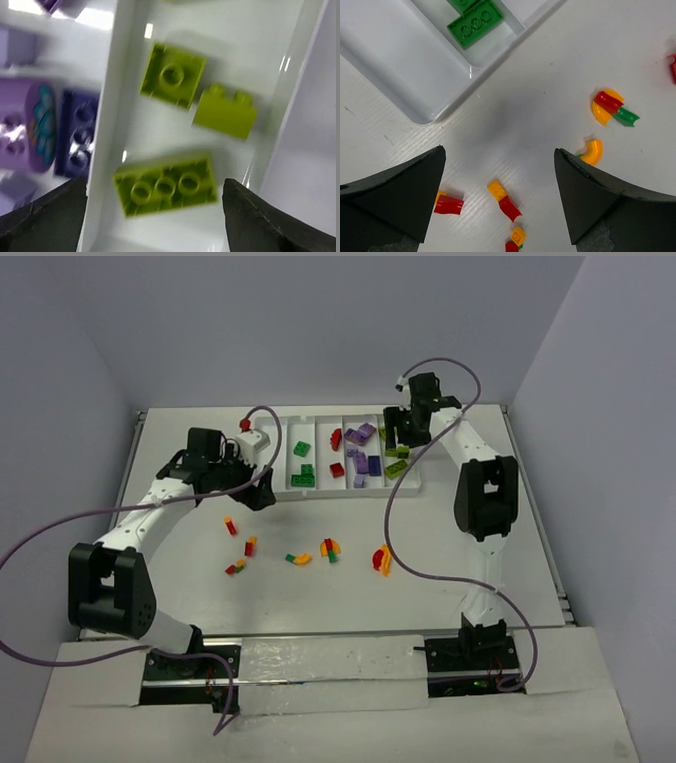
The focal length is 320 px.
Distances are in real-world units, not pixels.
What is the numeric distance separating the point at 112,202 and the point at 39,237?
5.58 inches

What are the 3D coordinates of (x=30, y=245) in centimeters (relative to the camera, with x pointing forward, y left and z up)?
(8.7, 3.9, -3.4)

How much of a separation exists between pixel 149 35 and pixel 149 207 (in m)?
0.11

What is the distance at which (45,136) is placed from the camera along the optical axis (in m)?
0.21

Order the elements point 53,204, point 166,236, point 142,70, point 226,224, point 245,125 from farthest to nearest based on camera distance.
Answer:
point 166,236 → point 142,70 → point 245,125 → point 226,224 → point 53,204

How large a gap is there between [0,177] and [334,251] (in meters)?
0.24

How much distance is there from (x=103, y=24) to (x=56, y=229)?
0.14m

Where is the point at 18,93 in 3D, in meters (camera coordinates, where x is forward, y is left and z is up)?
(0.185, 0.086, 0.019)

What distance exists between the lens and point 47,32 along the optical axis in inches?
8.26

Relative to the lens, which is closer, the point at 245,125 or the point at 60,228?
the point at 60,228

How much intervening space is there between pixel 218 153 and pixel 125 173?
0.205ft

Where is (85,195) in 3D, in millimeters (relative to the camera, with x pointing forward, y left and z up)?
(148, 38, -32)

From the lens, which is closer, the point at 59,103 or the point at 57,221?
the point at 57,221

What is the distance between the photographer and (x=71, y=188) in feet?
0.42

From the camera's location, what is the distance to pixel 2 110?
0.18 m

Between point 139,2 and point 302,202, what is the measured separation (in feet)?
0.55

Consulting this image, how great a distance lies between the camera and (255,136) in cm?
20.9

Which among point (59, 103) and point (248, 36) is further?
point (59, 103)

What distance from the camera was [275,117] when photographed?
0.18 metres

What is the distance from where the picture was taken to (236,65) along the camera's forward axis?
0.20 metres

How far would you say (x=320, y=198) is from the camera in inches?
8.44

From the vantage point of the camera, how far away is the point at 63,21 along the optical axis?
0.21m

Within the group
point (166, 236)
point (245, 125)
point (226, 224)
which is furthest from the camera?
point (166, 236)
